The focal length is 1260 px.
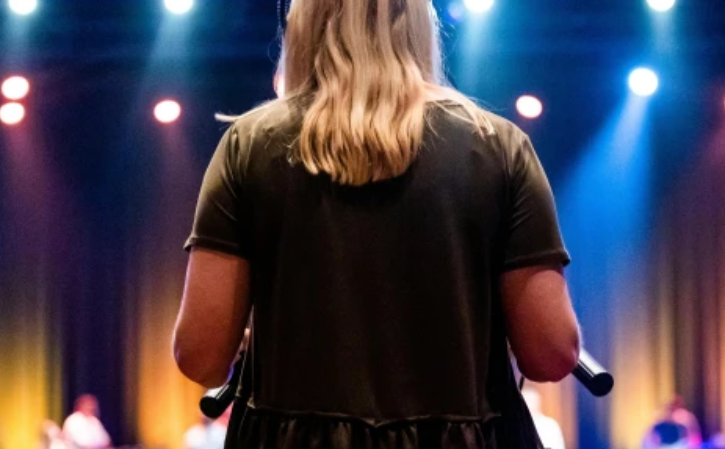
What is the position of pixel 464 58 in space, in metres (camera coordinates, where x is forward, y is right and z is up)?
(13.35, 1.08, 1.76)

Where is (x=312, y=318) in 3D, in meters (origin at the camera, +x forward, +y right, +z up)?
(1.56, -0.06, -0.12)

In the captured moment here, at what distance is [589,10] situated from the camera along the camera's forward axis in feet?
40.9

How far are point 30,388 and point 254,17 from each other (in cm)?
511

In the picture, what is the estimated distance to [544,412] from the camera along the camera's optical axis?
14.7 meters

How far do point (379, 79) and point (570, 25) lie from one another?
442 inches

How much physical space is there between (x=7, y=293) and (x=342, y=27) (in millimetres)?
13380

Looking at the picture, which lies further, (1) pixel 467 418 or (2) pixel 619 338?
(2) pixel 619 338

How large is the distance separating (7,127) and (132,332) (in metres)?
2.73

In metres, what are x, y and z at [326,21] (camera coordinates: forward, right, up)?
(1.67, -0.05, 0.27)

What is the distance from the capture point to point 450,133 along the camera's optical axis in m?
1.60

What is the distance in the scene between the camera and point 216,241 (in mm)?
1611

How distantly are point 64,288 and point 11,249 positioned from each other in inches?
29.2

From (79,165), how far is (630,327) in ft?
21.9

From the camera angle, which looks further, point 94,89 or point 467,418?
point 94,89

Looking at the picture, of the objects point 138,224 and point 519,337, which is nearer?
point 519,337

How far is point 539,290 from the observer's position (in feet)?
5.28

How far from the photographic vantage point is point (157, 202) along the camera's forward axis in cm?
1459

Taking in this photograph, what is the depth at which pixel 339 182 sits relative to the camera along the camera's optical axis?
1.56 meters

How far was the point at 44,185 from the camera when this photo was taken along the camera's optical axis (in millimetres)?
14505

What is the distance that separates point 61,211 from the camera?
14.5 meters
